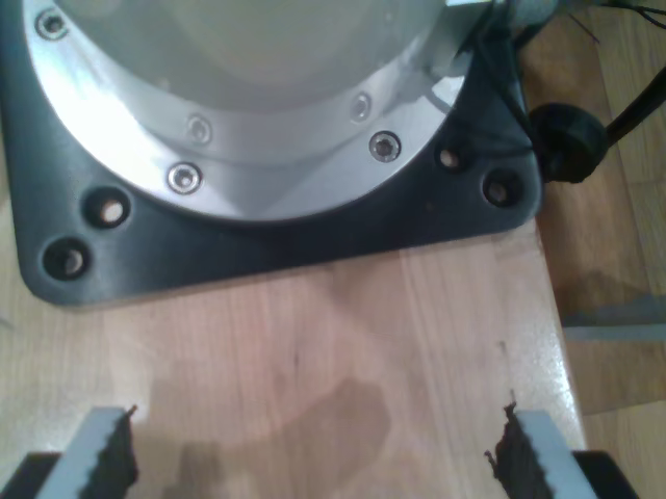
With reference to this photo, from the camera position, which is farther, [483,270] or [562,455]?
[483,270]

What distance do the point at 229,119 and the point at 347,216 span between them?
6.5cm

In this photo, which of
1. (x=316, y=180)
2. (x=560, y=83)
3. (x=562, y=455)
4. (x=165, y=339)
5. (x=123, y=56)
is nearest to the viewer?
(x=123, y=56)

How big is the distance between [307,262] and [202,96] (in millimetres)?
78

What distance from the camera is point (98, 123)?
0.161 m

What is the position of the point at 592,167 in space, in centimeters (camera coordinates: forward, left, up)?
(19.1, -7.7, 2.6)

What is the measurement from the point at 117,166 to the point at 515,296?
0.380 feet

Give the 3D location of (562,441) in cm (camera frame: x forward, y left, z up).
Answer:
(11.4, -4.1, -3.3)

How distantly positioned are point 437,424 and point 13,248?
4.98 inches

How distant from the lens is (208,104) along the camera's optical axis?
99 millimetres

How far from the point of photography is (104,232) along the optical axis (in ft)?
0.563

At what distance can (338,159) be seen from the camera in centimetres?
13.8

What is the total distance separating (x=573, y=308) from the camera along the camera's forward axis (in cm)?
98.1

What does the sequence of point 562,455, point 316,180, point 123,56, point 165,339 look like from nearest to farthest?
1. point 123,56
2. point 562,455
3. point 316,180
4. point 165,339

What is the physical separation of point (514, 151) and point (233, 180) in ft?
0.280

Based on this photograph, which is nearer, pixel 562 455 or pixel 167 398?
pixel 562 455

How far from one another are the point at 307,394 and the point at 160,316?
46 millimetres

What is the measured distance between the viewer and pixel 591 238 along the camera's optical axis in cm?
99.4

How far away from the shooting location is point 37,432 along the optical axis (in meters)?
0.170

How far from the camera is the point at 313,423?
0.177 metres

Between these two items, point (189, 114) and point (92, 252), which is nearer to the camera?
point (189, 114)

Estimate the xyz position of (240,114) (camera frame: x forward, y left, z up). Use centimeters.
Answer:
(10.2, 1.5, 2.2)

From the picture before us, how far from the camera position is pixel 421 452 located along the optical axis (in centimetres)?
17.9
